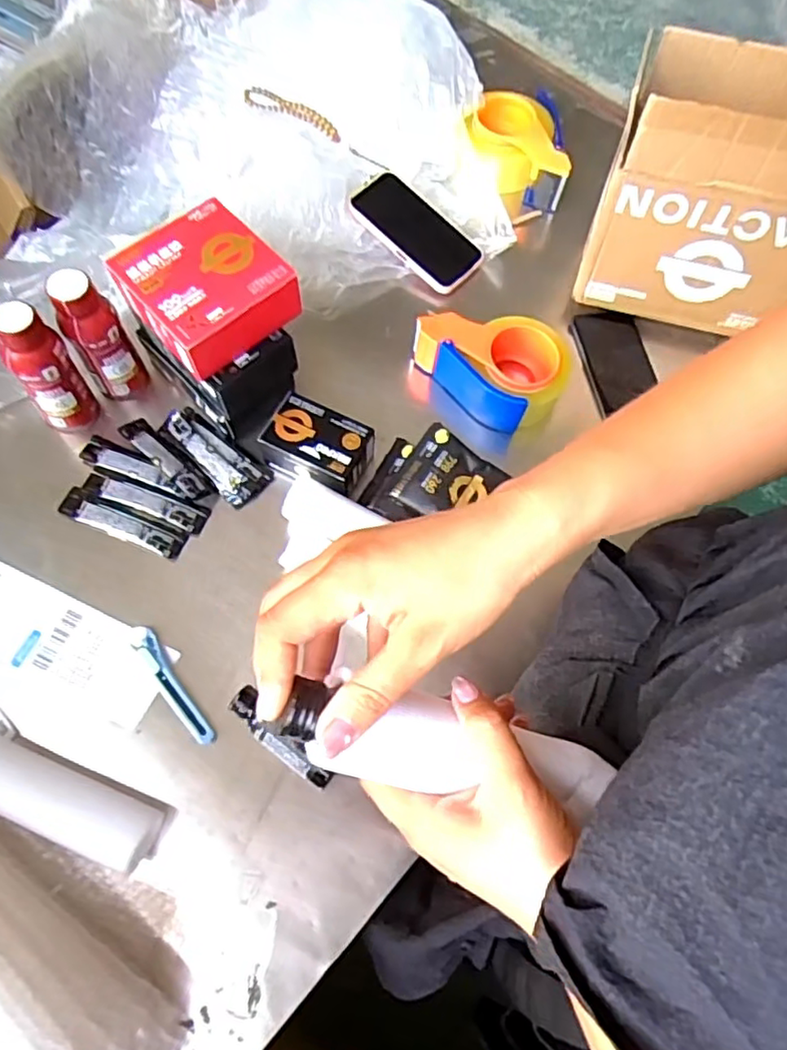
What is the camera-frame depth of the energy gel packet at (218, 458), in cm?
66.2
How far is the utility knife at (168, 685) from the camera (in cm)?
57.5
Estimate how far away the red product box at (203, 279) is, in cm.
58.3
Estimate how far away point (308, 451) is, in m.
0.62
